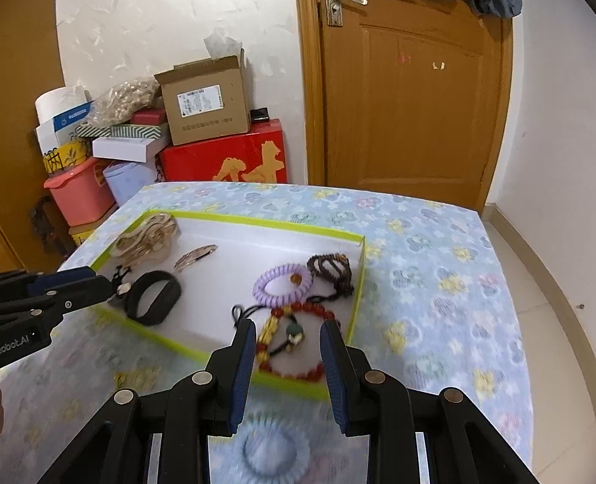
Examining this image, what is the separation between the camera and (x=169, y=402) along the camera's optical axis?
0.189 feet

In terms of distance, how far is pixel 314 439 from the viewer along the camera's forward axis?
0.137 meters

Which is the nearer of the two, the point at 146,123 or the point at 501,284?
the point at 501,284

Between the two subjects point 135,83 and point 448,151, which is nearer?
point 135,83

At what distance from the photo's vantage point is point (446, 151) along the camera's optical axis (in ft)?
3.076

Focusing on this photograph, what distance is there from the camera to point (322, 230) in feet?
0.841

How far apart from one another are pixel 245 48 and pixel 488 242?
867 mm

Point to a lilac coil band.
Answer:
(281, 282)

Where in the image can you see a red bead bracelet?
(288, 360)

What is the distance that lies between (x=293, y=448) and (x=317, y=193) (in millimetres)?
317

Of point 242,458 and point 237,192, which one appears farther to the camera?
point 237,192

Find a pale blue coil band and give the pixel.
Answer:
(277, 449)

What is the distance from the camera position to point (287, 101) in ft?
2.724

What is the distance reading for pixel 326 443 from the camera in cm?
13.4

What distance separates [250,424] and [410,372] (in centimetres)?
12.2

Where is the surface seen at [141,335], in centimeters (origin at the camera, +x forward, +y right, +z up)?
(19.5, -13.8, -8.1)

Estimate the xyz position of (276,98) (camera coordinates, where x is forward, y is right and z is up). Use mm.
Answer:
(821, -69, 497)

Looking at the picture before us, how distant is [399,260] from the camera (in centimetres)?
26.2

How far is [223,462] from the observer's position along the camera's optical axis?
122 millimetres

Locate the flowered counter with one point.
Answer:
[438, 247]

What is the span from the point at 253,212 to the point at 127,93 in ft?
1.967
